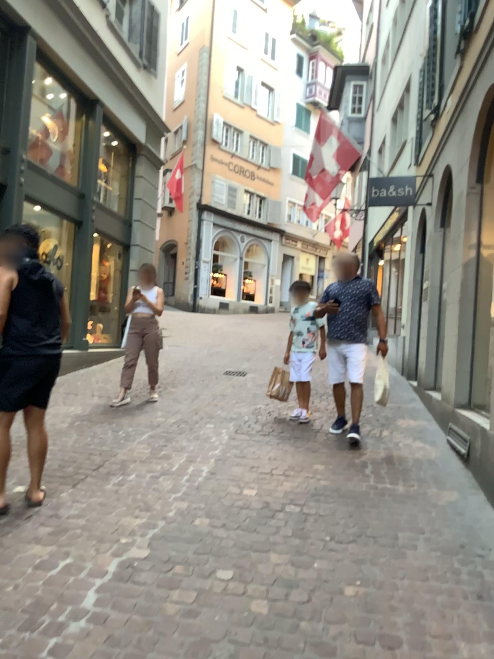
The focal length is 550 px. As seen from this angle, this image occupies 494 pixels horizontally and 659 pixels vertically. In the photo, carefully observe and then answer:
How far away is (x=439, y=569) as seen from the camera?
8.52ft

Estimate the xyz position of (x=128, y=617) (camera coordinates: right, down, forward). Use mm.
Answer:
(-458, 1153, 2127)

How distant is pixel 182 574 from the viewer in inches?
96.7

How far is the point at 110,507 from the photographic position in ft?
10.3

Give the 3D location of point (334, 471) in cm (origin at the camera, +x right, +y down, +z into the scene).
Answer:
(63, 106, 390)

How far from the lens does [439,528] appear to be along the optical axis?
3049 mm

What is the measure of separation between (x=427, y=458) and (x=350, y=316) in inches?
54.0

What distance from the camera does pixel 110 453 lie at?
4059mm

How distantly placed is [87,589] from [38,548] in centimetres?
48

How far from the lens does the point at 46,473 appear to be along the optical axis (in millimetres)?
3627

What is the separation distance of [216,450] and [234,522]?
1.23m

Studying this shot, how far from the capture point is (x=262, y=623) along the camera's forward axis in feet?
6.97

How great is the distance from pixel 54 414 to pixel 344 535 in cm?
309

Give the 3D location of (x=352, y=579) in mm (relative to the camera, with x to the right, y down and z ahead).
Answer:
(482, 1161, 2465)

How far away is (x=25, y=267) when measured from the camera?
3.13 metres

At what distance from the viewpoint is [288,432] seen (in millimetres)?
4828

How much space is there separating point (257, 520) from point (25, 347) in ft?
5.34
